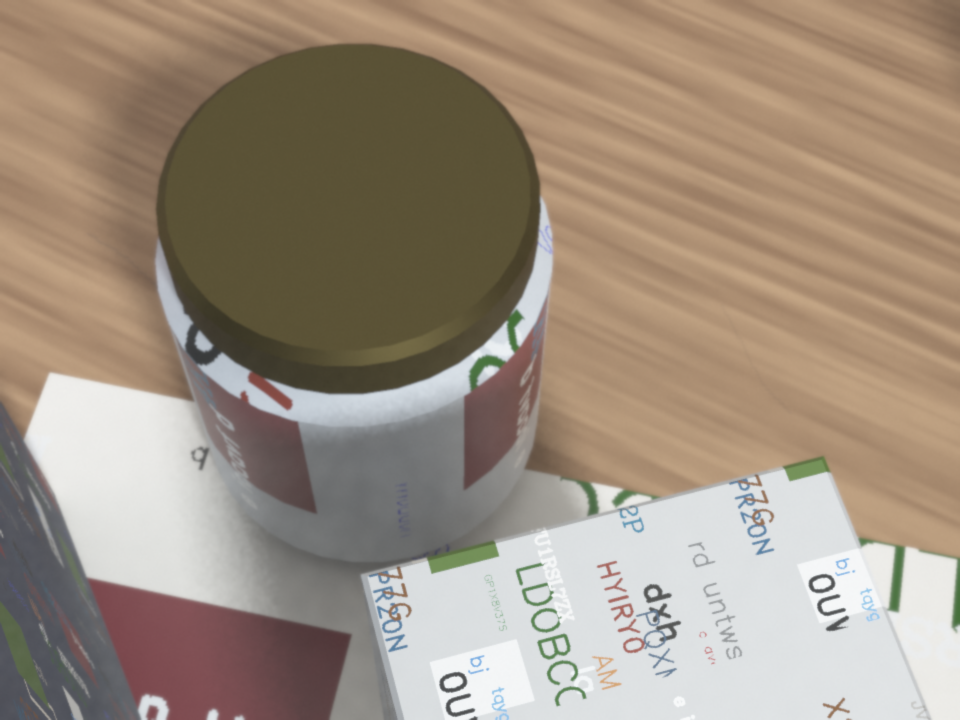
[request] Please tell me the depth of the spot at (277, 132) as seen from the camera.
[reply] ~29.7 cm.
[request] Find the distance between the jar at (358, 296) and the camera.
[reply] ~28.1 cm.
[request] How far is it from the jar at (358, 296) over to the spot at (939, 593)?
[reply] ~15.9 cm.
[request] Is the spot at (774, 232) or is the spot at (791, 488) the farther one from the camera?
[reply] The spot at (774, 232).
